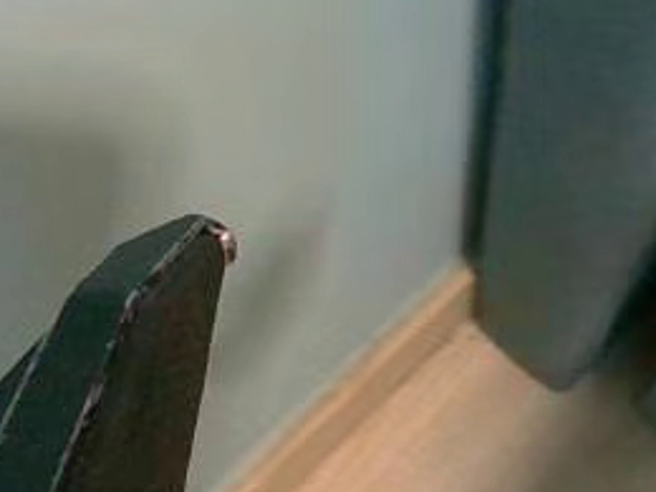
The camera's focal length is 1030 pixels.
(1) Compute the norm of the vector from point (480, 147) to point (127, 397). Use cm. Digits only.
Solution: 55.2
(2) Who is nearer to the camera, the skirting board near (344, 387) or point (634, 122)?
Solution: point (634, 122)
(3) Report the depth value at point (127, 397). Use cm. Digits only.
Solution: 8.7
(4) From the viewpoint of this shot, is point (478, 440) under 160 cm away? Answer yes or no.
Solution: yes
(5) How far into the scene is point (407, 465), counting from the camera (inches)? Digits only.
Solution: 28.1
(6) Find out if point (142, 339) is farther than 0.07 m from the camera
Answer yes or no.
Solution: yes
